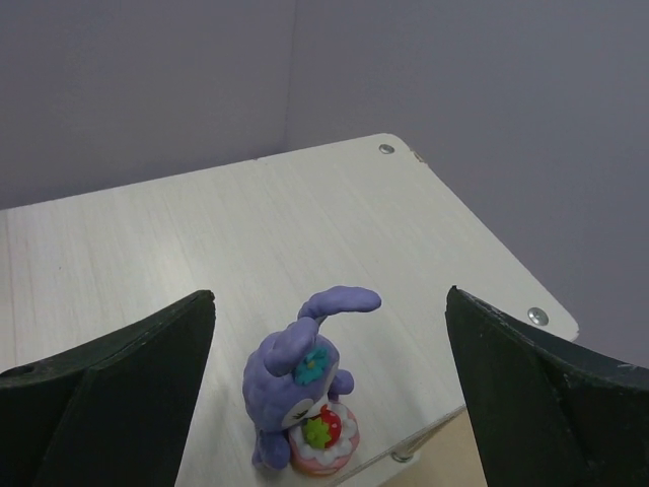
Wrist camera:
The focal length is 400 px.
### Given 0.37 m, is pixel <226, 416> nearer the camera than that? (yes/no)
Yes

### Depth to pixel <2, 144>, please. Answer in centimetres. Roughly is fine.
58 cm

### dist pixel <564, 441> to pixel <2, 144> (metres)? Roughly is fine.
0.76 m

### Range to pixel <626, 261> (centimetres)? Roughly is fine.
32 cm

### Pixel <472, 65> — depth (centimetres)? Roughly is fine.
40 cm

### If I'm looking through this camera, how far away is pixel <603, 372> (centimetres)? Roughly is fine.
7 cm

